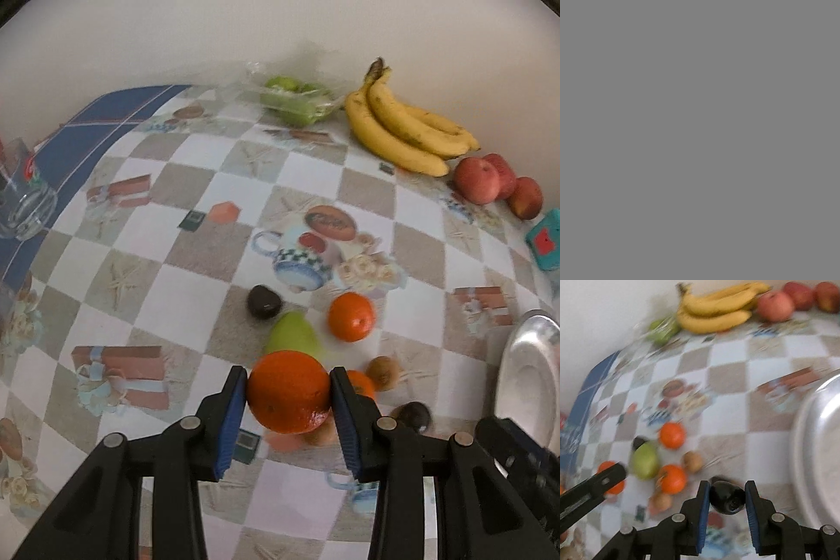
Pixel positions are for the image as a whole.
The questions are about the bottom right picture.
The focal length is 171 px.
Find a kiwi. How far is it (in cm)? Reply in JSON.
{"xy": [693, 461], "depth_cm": 19.8}
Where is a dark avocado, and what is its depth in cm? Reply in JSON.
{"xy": [727, 498], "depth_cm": 10.9}
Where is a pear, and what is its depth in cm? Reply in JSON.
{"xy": [644, 464], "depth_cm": 20.7}
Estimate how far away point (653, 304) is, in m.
0.35
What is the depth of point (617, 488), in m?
0.16
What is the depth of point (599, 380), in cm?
44.9
